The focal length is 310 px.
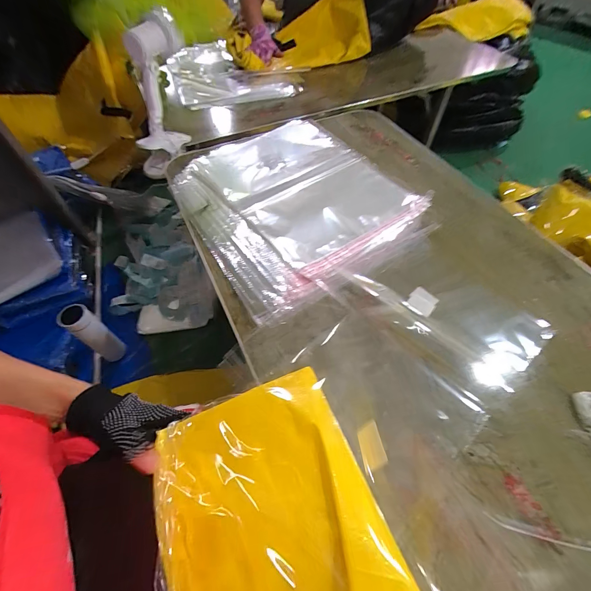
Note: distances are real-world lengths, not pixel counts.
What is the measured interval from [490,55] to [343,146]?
1325 millimetres

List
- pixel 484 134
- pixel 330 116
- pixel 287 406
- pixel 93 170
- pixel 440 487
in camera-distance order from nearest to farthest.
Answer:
pixel 287 406 → pixel 440 487 → pixel 330 116 → pixel 93 170 → pixel 484 134

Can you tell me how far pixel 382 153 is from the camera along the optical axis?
756 millimetres

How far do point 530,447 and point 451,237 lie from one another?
35.4 cm

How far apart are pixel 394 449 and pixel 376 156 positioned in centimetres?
65.1

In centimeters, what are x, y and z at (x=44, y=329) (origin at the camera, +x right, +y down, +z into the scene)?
(-75.4, 10.4, 92.3)

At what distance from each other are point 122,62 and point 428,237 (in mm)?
1522

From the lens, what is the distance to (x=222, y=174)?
703 mm

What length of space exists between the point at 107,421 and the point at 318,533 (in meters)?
0.216

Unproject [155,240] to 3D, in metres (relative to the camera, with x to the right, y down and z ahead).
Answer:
(-0.532, -0.209, 1.165)

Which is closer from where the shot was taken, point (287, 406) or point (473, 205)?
point (287, 406)

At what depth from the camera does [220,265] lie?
53.9 cm

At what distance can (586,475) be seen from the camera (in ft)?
1.185

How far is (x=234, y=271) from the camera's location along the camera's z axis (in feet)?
1.753

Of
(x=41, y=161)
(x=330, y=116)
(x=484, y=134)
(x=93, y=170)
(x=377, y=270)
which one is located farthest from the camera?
(x=484, y=134)

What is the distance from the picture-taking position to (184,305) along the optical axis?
3.363 feet

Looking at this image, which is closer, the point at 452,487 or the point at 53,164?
the point at 452,487

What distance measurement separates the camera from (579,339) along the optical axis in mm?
462

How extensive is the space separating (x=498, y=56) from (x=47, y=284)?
2068mm

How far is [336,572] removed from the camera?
226 millimetres

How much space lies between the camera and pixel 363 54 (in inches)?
41.10

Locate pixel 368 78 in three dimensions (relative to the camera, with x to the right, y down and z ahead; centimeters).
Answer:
(24.8, -73.5, 104.0)

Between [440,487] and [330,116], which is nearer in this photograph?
[440,487]
